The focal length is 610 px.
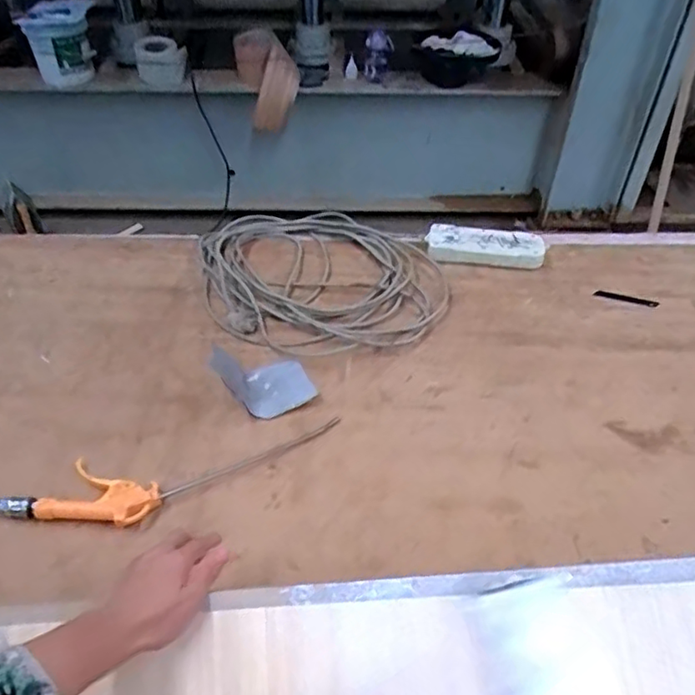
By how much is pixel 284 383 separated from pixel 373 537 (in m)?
0.255

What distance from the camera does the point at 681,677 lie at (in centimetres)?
40.3

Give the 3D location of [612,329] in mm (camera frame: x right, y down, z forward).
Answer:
(412, -28, 941)

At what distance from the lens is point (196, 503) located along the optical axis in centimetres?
70.1

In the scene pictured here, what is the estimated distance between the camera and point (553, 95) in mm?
2225

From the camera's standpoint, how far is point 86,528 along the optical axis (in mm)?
691

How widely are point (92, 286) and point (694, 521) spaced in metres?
0.920

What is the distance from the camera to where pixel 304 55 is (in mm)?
2168

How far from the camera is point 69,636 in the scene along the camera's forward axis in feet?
1.491

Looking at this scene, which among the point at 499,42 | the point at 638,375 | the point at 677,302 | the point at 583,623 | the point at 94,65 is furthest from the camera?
the point at 94,65

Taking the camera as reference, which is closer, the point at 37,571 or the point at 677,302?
the point at 37,571

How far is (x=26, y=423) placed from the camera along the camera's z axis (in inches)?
31.58

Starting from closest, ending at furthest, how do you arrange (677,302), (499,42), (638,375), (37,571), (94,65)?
(37,571), (638,375), (677,302), (499,42), (94,65)

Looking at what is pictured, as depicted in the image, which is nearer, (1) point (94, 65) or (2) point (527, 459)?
(2) point (527, 459)

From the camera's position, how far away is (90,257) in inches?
42.12

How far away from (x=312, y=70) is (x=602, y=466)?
1864 millimetres

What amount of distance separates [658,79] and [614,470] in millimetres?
1858

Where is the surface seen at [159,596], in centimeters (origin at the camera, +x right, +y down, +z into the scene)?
(-15.2, 20.1, 48.8)

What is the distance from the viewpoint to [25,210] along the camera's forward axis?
8.110ft

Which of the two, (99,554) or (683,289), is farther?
(683,289)

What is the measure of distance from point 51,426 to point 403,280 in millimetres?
564

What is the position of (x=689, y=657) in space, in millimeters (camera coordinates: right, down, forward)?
(230, 208, 405)

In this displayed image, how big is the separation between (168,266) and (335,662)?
736 millimetres
